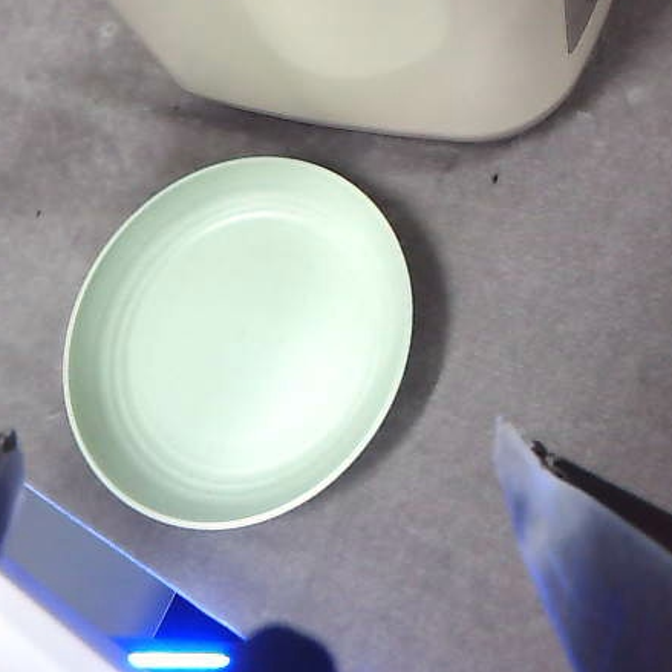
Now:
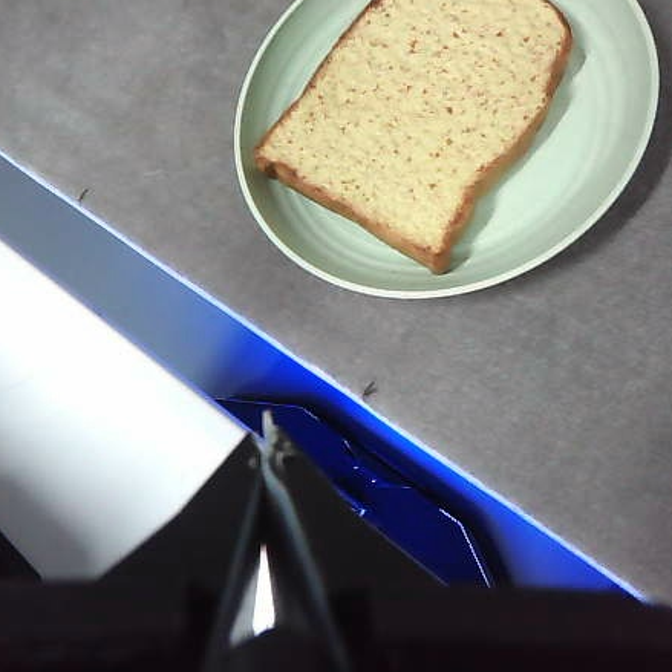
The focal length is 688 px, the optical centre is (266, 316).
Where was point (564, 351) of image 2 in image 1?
[465, 589]
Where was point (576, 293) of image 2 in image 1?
[468, 521]
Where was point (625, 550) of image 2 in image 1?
out of view
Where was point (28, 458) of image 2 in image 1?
out of view
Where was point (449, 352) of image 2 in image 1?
[354, 597]
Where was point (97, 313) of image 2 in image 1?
[8, 574]
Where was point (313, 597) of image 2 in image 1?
on the gripper
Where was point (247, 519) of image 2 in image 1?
on the gripper
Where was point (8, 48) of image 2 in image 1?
out of view
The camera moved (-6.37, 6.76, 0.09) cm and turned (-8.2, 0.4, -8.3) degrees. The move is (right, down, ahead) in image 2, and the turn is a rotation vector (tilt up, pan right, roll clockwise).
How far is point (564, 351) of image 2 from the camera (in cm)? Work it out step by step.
In image 1: (465, 589)
Lens distortion: small
Without the rotation = (465, 589) rotated by (8.2, -0.4, 8.3) degrees = (418, 504)
Parallax in y = 504 - 351 = 153 px
Pixels from centre = 504 - 316 = 188 px
Depth = (focal length * move down - pixels from centre * move ahead) / parallax = (688 * 6.76 - 188 * 0.09) / 153 = (4650.88 - 16.92) / 153 = 4633.96 / 153 = 30.3 cm
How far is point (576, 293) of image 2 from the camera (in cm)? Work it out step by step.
In image 1: (468, 521)
Lens distortion: small
Without the rotation = (468, 521) rotated by (8.2, -0.4, 8.3) degrees = (432, 443)
Parallax in y = 443 - 293 = 150 px
Pixels from centre = 443 - 316 = 127 px
Depth = (focal length * move down - pixels from centre * move ahead) / parallax = (688 * 6.76 - 127 * 0.09) / 150 = (4650.88 - 11.43) / 150 = 4639.45 / 150 = 30.9 cm
